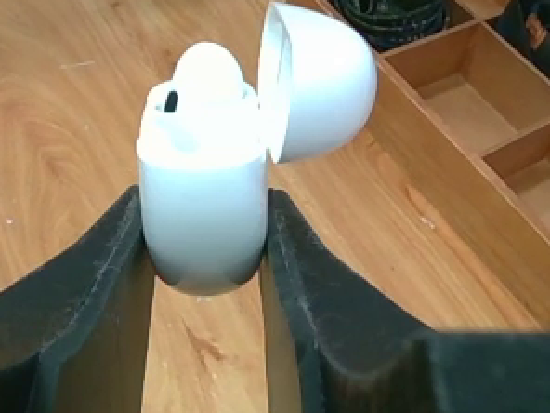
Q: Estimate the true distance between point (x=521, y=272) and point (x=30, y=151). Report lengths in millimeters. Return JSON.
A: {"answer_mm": 276}
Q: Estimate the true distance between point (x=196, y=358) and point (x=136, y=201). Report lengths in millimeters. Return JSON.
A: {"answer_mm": 232}
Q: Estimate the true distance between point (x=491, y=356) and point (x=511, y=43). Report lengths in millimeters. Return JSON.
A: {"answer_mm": 454}
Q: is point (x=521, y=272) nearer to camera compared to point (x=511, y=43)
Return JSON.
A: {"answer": true}
